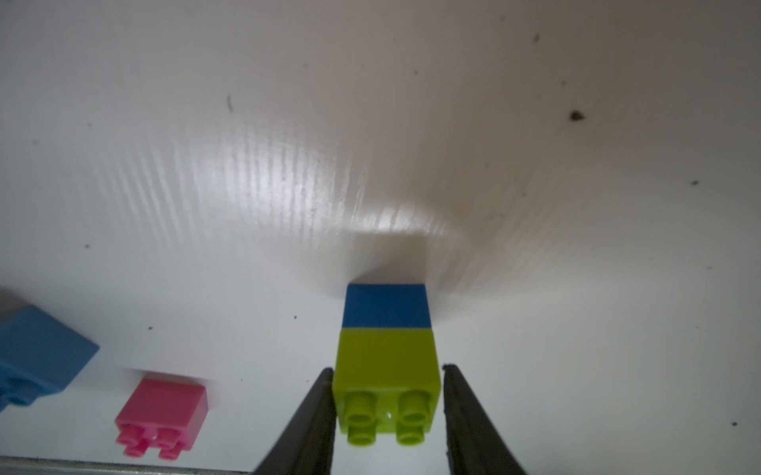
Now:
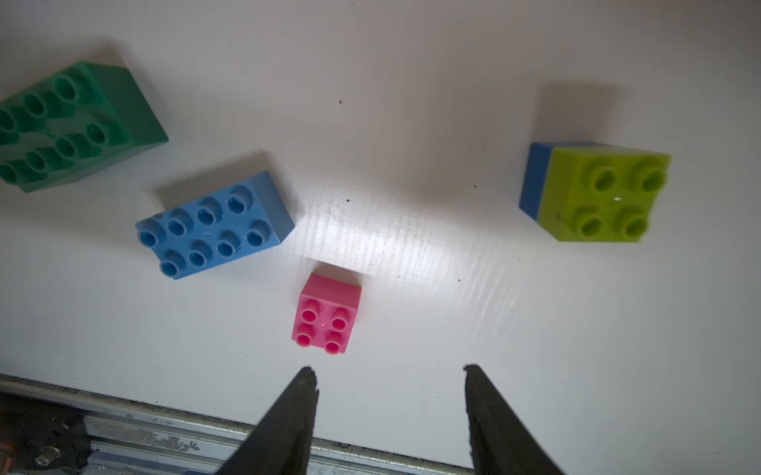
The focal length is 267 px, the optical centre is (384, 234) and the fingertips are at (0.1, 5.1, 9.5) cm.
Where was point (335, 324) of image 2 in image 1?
[165, 440]
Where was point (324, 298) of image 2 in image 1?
[146, 420]
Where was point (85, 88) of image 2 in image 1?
out of view
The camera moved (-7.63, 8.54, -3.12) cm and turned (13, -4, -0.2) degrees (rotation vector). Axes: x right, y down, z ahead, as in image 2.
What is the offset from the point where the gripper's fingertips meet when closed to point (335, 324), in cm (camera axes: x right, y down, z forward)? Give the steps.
In image 1: (165, 440)
Lens distortion: small
Without the rotation = (165, 440) rotated by (-13, 4, 0.2) degrees = (147, 540)
Shift in y = 540 − 324 = 216 px
Pixels from centre = 540 − 234 = 306 px
Depth = (focal length × move down − pixels from centre × move ahead) ÷ shift = (267 × 8.54 − 306 × (-3.12)) ÷ 216 = (2280.18 − (-954.72)) ÷ 216 = 3234.9 ÷ 216 = 15.0 cm
Right of the camera ≈ -2.8 cm
Down from the camera ≈ 4.7 cm
Offset = (right, down, depth) − fingertips = (-2.8, 4.7, 15.0) − (0.1, 5.1, 9.5) = (-2.9, -0.4, 5.5) cm
Between the fingers? no
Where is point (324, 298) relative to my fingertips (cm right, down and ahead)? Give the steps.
In image 1: (146, 420)
Lens distortion: small
Without the rotation = (146, 420) rotated by (-13, 4, 0.2) degrees = (132, 510)
Shift in y = 510 − 298 = 212 px
Pixels from centre = 510 − 234 = 276 px
Depth = (focal length × move down − pixels from centre × move ahead) ÷ shift = (267 × 8.54 − 276 × (-3.12)) ÷ 212 = (2280.18 − (-861.12)) ÷ 212 = 3141.3 ÷ 212 = 14.8 cm
Right of the camera = (x − centre x) × depth ÷ focal length = (324 − 384) × 14.8 ÷ 267 = -3.3 cm
Down from the camera = (y − centre y) × depth ÷ focal length = (298 − 234) × 14.8 ÷ 267 = 3.5 cm
Offset = (right, down, depth) − fingertips = (-3.3, 3.5, 14.8) − (0.1, 5.1, 9.5) = (-3.4, -1.6, 5.3) cm
Between the fingers? no
